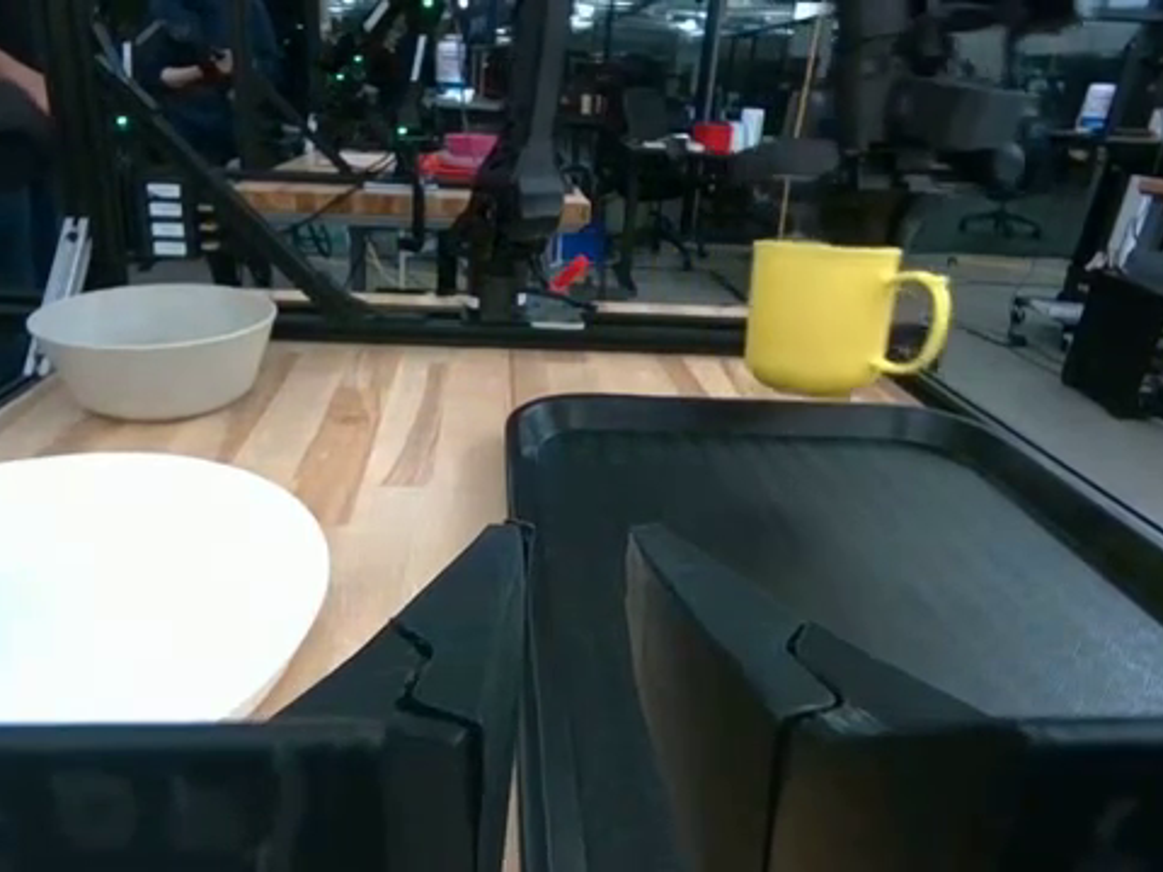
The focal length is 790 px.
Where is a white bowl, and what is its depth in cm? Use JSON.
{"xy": [151, 347], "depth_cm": 50.4}
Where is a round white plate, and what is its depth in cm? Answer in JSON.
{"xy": [88, 584], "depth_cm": 37.6}
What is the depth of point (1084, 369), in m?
3.043
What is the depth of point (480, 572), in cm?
8.9
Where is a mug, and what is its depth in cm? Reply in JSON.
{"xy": [825, 287], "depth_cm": 45.5}
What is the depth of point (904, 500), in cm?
49.1
